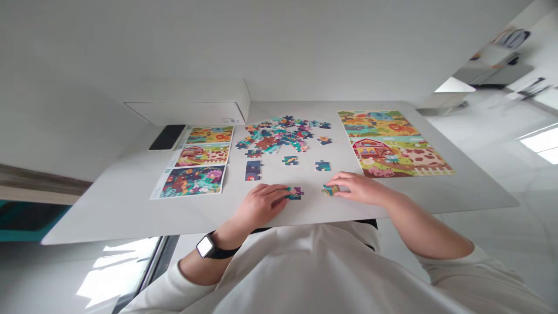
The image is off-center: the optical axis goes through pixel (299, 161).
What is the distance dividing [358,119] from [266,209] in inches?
24.41

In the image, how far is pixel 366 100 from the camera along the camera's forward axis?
750 mm

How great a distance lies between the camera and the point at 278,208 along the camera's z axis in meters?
0.343

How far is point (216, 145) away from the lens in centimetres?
50.0

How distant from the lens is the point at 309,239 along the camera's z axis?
34.3cm

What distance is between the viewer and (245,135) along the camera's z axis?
0.533m

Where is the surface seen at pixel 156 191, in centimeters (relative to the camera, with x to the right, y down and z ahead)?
(-41.0, 11.5, 39.3)

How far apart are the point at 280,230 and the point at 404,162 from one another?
0.520 m

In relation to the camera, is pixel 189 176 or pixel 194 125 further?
pixel 194 125

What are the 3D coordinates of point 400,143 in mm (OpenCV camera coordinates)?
(401, -92, 545)

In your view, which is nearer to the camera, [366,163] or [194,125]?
[366,163]

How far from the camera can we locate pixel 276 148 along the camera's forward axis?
0.498 metres

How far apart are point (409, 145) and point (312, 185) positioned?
457 millimetres

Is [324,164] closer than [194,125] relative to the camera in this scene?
Yes

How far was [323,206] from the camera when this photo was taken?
375 millimetres

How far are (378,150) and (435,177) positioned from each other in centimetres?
21.1

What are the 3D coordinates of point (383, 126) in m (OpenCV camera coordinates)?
(0.369, -0.204, 0.607)

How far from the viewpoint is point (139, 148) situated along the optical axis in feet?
1.565

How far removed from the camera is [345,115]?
2.114 ft

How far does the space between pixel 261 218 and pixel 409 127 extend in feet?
2.452

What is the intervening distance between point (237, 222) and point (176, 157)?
38.5 centimetres
